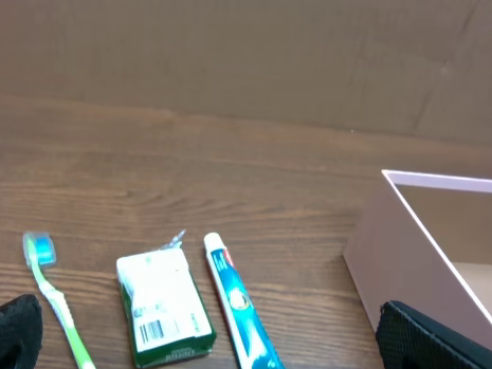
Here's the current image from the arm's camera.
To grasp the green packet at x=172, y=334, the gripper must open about 54 mm.
